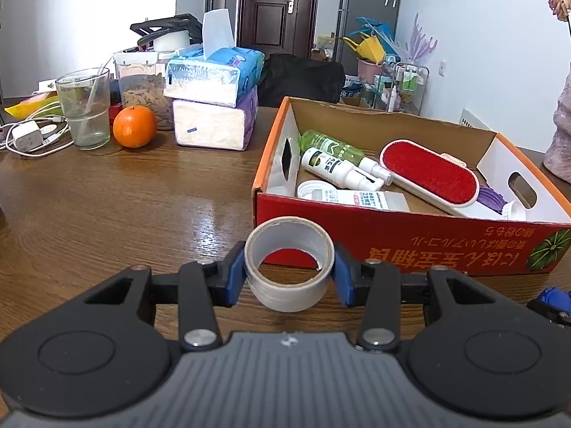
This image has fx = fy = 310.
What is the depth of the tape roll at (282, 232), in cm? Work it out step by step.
True span ≈ 4.7 cm
Edge pixels: (289, 216), (289, 312)
Span in pixels = 312 - 216 = 96 px
Distance from the camera = focal length * true span / span in pixels = 310 * 4.7 / 96 = 15.2 cm
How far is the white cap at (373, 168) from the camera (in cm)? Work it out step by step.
True span ≈ 4.3 cm
Edge pixels: (361, 160), (392, 180)
Span in pixels = sqrt((392 - 361)^2 + (180 - 160)^2) = 37 px
Distance from the camera = focal length * true span / span in pixels = 310 * 4.3 / 37 = 36.0 cm
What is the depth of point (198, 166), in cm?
36.3
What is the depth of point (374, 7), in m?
2.530
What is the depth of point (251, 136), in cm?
44.8
